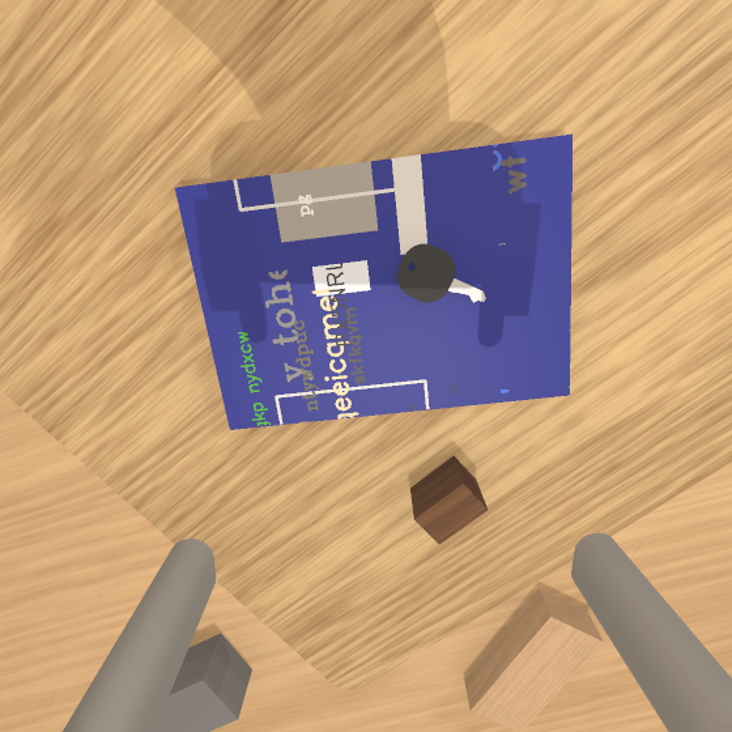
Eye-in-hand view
[request] The book @ x=344, y=302 is how far from the camera?
[reply] Approximately 23.1 cm
[request] The spot at pixel x=635, y=713 is how far from the camera?
[reply] Approximately 32.3 cm
[request] The block @ x=447, y=499 is how far from the camera?
[reply] Approximately 24.0 cm
